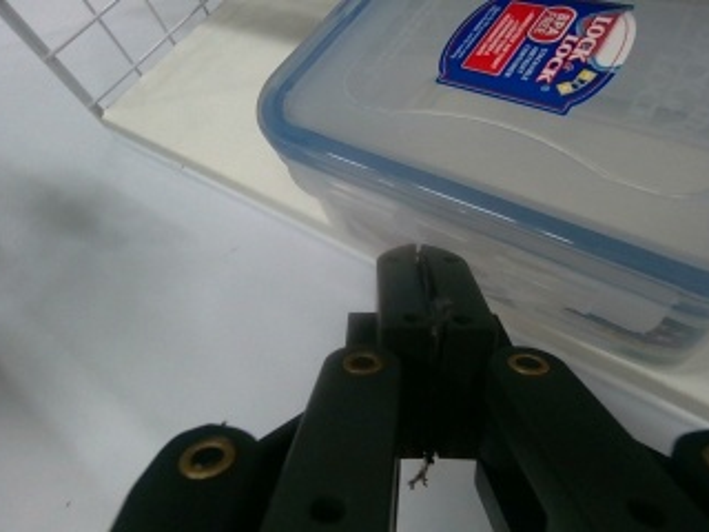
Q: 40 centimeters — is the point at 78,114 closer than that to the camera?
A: yes
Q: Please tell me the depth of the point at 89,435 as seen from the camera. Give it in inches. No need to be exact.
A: 6 inches
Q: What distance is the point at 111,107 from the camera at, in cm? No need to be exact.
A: 23 centimeters
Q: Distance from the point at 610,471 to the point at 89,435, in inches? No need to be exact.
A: 6 inches
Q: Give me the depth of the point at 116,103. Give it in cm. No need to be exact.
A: 23 centimeters
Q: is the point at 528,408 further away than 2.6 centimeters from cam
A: yes
